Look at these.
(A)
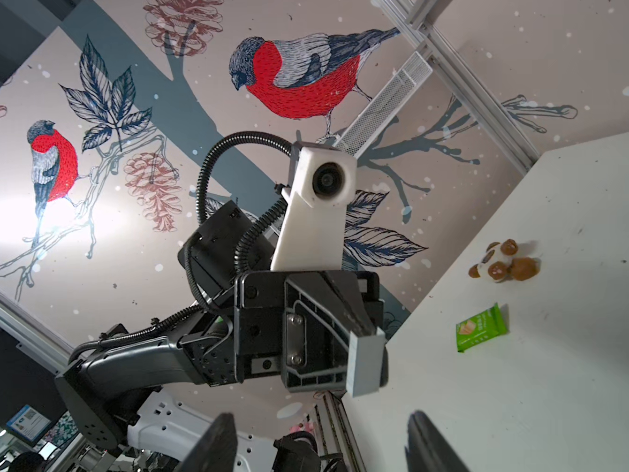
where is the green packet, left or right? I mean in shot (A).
right

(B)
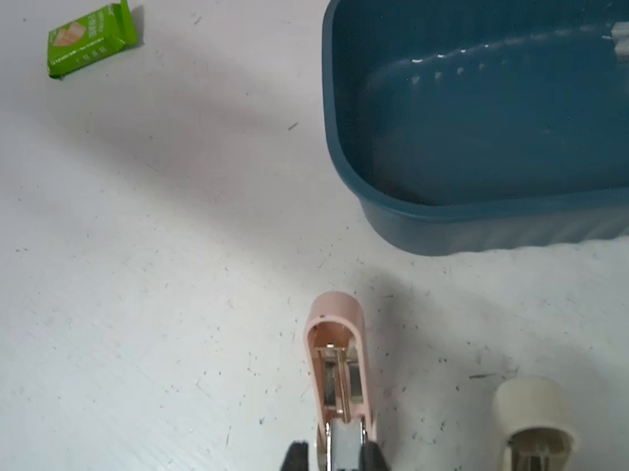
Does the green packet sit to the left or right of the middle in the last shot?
left

